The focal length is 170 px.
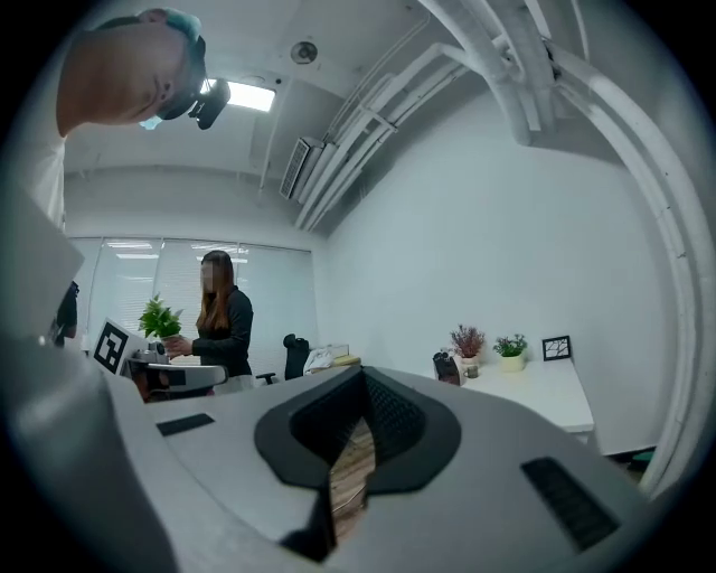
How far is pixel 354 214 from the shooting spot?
86.14 inches

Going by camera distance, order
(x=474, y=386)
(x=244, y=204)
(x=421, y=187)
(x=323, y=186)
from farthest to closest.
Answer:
(x=244, y=204)
(x=323, y=186)
(x=421, y=187)
(x=474, y=386)

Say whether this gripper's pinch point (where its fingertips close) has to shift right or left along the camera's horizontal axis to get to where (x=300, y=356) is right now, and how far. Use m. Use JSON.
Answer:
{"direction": "left", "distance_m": 0.710}

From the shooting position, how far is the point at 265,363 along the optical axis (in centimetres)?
188.6

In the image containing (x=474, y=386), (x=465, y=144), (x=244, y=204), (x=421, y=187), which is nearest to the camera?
(x=474, y=386)

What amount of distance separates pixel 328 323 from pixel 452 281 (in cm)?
190.1

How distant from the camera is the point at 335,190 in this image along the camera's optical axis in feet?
6.360

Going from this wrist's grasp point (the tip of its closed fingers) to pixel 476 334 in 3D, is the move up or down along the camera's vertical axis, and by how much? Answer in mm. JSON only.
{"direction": "down", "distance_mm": 249}

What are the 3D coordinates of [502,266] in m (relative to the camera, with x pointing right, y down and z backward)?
(0.837, -0.105, -0.829)

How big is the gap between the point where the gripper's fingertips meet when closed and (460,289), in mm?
1163

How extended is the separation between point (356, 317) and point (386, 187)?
153.3 cm

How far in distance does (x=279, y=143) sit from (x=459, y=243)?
2545 millimetres

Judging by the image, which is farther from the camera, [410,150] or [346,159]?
[346,159]

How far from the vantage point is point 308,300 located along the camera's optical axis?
2.433m

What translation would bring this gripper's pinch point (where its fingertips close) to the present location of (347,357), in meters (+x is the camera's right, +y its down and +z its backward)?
(-0.170, 0.874, -1.942)

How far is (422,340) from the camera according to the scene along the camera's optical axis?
1278mm

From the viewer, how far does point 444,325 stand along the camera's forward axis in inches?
44.52

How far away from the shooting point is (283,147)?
1.857m

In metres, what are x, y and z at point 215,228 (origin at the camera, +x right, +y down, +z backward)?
(-2.062, -0.789, -1.893)

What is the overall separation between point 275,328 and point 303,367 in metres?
0.683

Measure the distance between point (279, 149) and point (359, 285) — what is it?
2232 millimetres

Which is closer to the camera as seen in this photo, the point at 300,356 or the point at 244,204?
the point at 300,356

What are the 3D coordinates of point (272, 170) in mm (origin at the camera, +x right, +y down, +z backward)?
(-1395, -1791, -2186)

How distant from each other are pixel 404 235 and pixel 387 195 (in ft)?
1.805

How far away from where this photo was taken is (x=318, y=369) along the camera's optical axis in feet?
5.440

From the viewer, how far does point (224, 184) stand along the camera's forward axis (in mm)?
2033

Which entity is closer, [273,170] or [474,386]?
[474,386]
